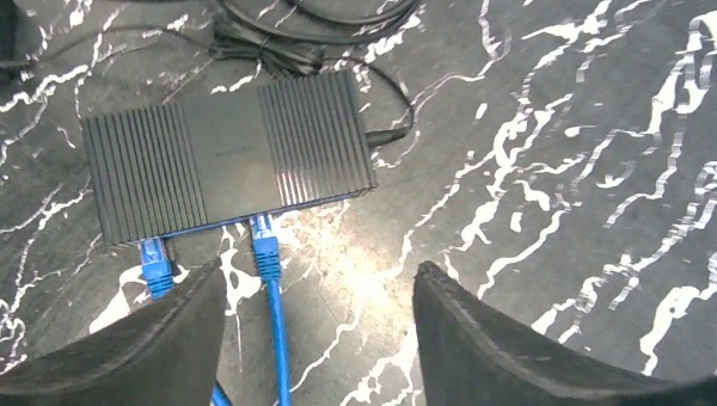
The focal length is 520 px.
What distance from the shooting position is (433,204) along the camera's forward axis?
0.999ft

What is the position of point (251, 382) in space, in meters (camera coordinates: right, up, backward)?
(-0.058, -0.097, -0.274)

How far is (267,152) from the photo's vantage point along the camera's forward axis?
0.275 m

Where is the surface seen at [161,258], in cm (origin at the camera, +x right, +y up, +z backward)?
(-10.1, -2.8, -25.9)

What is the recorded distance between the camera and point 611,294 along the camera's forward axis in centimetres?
31.9

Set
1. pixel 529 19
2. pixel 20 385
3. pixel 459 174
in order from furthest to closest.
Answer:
pixel 529 19 → pixel 459 174 → pixel 20 385

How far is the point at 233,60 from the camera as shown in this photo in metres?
0.292

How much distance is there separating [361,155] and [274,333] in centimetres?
10.6

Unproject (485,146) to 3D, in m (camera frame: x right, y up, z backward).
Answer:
(0.075, 0.034, -0.315)

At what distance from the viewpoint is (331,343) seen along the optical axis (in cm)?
28.5

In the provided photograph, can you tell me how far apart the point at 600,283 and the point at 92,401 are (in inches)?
12.37

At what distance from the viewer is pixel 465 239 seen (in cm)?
30.6

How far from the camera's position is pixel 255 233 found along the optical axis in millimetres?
274

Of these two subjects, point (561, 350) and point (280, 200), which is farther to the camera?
point (280, 200)

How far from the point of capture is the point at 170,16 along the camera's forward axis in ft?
0.944

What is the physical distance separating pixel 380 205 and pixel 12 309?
203 millimetres

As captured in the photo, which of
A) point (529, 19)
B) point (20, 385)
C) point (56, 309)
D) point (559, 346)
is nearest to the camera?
point (20, 385)

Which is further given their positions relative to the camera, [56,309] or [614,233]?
[614,233]

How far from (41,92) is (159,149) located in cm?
7.6

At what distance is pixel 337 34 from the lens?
0.305 meters

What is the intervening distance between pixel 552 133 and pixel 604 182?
4.4 centimetres

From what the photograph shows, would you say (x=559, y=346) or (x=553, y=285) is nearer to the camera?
(x=559, y=346)

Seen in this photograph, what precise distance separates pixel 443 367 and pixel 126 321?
0.211ft
